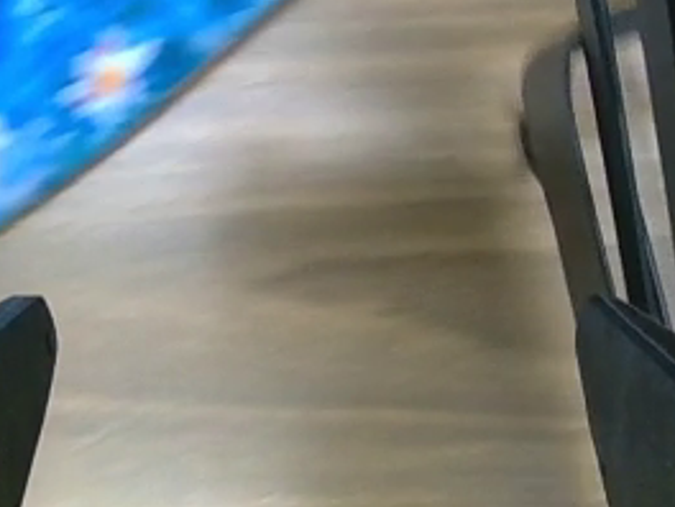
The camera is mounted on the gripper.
### how far away is the spot at pixel (249, 111) from the camera in this shot
(Unit: cm) Say it as you would aloud.
Twenty-two centimetres

### how far away is the spot at pixel (111, 436) from the spot at pixel (6, 247)
(Unit: cm) Say it as you would aloud.
Five centimetres

### what is distance of the spot at pixel (141, 154) to the camera
(Unit: cm) Say it as you would aloud.
Twenty-two centimetres

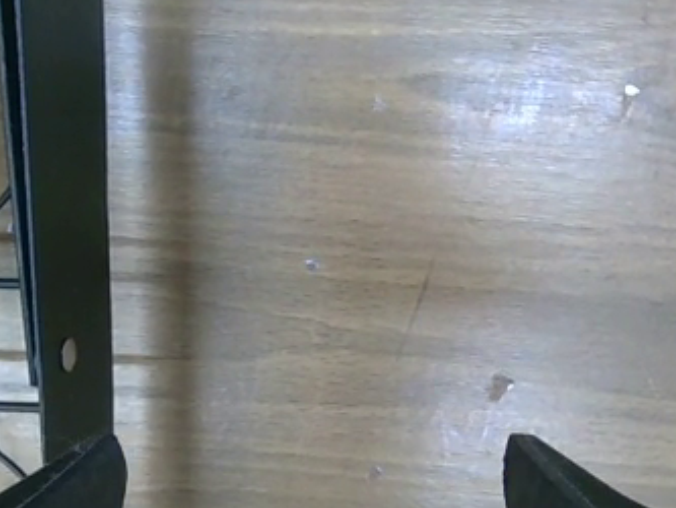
### how far away is the spot at pixel (638, 419) from the camera in this shot
(Unit: cm) Say it as you would aloud.
Twenty-three centimetres

### how far away is the spot at pixel (143, 468) from the spot at pixel (484, 313)
(Unit: cm) Say it as you would aloud.
Twelve centimetres

### what is distance of the spot at pixel (96, 3) to the camera
(Unit: cm) Say it as you would aloud.
Nineteen centimetres

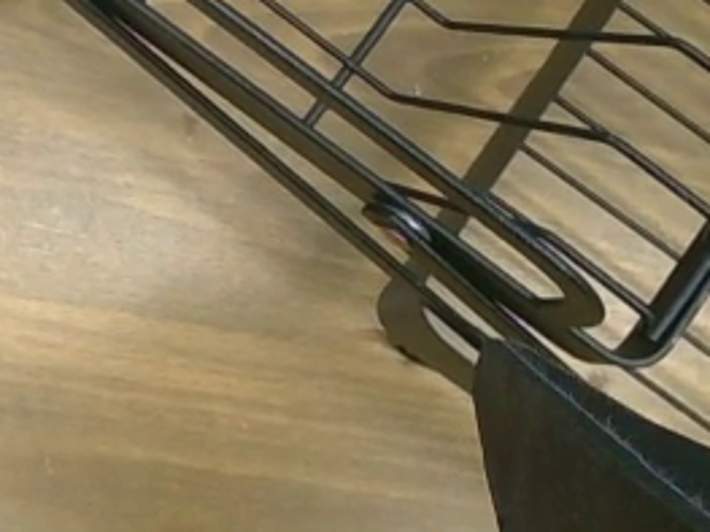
### how far away is the spot at pixel (341, 527) from the camera in this shot
(Unit: cm) Say it as you would aloud.
Thirty-two centimetres

### how far away is the spot at pixel (44, 522) from the spot at pixel (144, 44)
(Unit: cm) Say it as you would aloud.
Sixteen centimetres

### what is distance of the spot at pixel (298, 12) to the camera
(Unit: cm) Say it as you would aloud.
Thirty-three centimetres

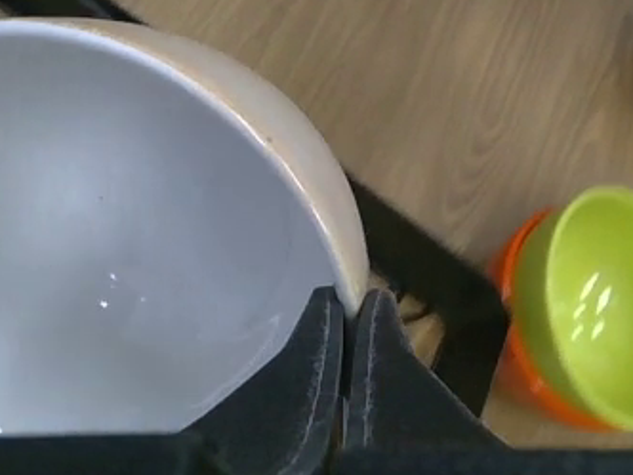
### how far away is the spot at pixel (555, 98) from the camera in this shot
(Unit: cm) Say it as you would aloud.
Forty-eight centimetres

### how far away is the spot at pixel (332, 254) from the spot at pixel (155, 359)
(Unit: cm) Say it as you would aloud.
Seven centimetres

### what is distance of the spot at pixel (614, 218) to the camera
(Unit: cm) Say it as you would aloud.
Thirty-seven centimetres

